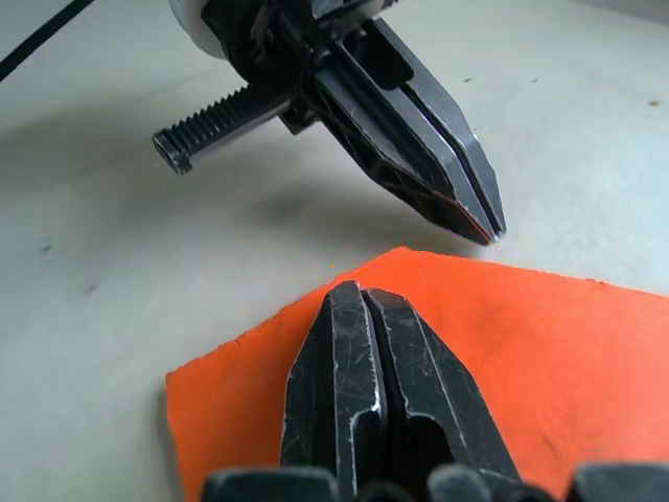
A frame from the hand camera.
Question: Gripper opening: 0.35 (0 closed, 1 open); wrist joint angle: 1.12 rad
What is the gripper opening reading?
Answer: 0.35

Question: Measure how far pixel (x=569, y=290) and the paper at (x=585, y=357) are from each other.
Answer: 20 millimetres

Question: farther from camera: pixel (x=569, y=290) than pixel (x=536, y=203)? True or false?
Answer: False

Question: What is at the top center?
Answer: A black robot gripper

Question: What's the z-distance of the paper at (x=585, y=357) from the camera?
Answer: 98 millimetres

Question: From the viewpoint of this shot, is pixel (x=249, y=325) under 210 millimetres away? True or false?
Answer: True

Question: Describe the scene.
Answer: Two black robotic grippers with their jaws closed are seen close up, one at the bottom edge and one reaching in from the top. A bright orange sheet lies on a pale, slightly marked surface beneath them. A dark cable crosses the top left corner.

